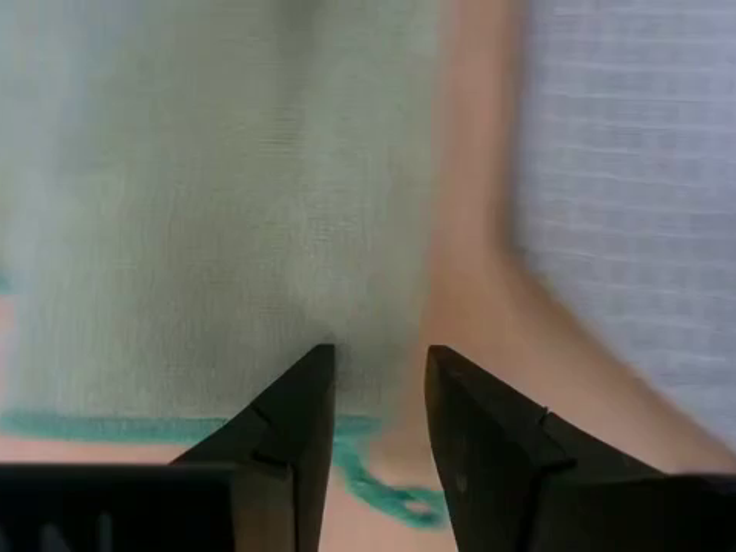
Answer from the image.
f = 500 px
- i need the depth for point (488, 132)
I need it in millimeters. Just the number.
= 140
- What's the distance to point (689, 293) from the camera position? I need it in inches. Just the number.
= 4.8
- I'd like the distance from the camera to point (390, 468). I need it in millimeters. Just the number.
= 136
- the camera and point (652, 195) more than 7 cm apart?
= Yes.
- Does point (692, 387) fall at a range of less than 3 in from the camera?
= No.
